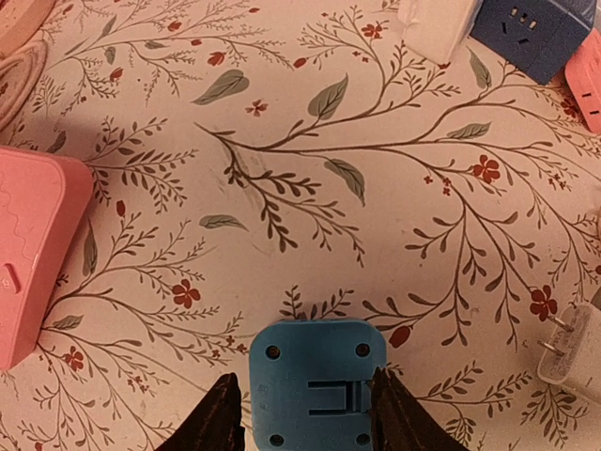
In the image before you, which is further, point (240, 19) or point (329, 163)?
point (240, 19)

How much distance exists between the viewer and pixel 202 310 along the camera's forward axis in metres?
0.143

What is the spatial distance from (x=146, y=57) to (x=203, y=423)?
0.706 ft

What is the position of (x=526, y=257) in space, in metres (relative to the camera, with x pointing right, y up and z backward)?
(0.113, -0.017, -0.133)

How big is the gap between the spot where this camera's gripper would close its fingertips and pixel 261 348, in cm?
3.1

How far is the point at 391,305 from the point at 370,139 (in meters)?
0.080

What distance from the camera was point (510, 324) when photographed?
5.01 inches

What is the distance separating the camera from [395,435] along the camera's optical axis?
6.9cm

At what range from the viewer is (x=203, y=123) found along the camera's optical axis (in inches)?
6.44

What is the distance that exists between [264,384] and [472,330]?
0.097m

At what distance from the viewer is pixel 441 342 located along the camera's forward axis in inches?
5.10

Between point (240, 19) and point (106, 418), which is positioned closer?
point (106, 418)

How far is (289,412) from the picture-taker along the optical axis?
0.110 meters

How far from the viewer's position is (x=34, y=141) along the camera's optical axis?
0.179 m

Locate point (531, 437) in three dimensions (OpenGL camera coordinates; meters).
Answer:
(0.121, -0.112, -0.112)

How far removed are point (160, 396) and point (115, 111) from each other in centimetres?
17.1

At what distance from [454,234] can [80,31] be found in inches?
12.86

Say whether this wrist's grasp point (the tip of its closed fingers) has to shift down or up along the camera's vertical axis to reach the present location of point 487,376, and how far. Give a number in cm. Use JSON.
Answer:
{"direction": "down", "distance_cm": 2.1}

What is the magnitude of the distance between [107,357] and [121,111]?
5.79 inches

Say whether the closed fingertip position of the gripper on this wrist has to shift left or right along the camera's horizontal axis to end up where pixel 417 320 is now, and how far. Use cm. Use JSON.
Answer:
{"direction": "right", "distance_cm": 5.1}

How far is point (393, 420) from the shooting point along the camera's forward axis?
70 mm

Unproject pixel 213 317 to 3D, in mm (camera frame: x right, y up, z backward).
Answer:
(-41, -44, -141)

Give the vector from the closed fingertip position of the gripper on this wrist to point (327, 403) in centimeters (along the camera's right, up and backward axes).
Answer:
(0.9, -1.6, -1.6)

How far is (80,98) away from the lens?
0.594ft
